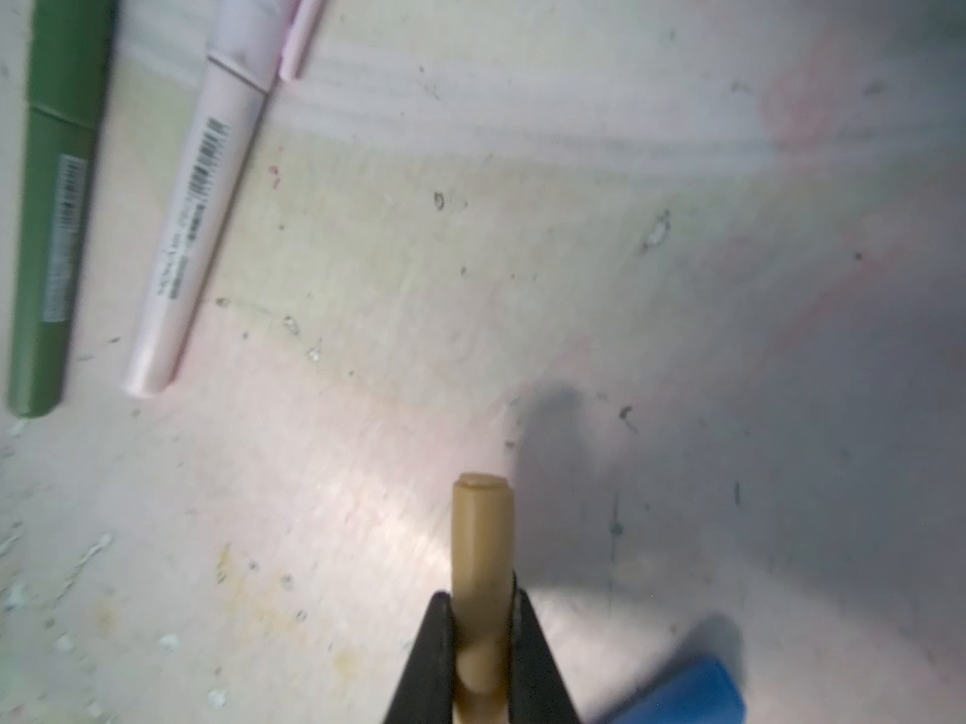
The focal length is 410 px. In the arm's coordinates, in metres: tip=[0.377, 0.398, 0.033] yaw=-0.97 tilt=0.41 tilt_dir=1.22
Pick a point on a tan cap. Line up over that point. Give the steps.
Tan cap: pixel (481, 533)
Going straight down, the gripper lands at: (470, 612)
Error right in the picture ≈ 0.005 m
Error up in the picture ≈ 0.027 m
Picture right, in the arm's axes = (cos(yaw), sin(yaw)) = (cos(-0.97), sin(-0.97)) = (0.565, -0.825)
Picture up, in the arm's axes = (-sin(yaw), cos(yaw)) = (0.825, 0.565)
Move = error right × picture right + error up × picture up = 0.005 × (0.565, -0.825) + 0.027 × (0.825, 0.565) = (0.025, 0.011) m
Goal = tip + move = (0.377, 0.398) + (0.025, 0.011) = (0.402, 0.409) m
Length of the move = √(0.025² + 0.011²) = 0.027 m
Lined up to begin with (within 0.02 m)? 0.027 ≥ 0.02, so no
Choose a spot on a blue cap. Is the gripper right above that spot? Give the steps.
Blue cap: pixel (682, 695)
Going straight down, the gripper lands at: (470, 612)
Error right in the picture ≈ 0.048 m
Error up in the picture ≈ -0.016 m
Picture right, in the arm's axes = (cos(yaw), sin(yaw)) = (cos(-0.97), sin(-0.97)) = (0.565, -0.825)
Picture up, in the arm's axes = (-sin(yaw), cos(yaw)) = (0.825, 0.565)
Move = error right × picture right + error up × picture up = 0.048 × (0.565, -0.825) + (-0.016) × (0.825, 0.565) = (0.014, -0.049) m
Goal = tip + move = (0.377, 0.398) + (0.014, -0.049) = (0.391, 0.349) m
Length of the move = √(0.014² + (-0.049)²) = 0.051 m
Lined up (within 0.02 m)? 0.051 ≥ 0.02, so no
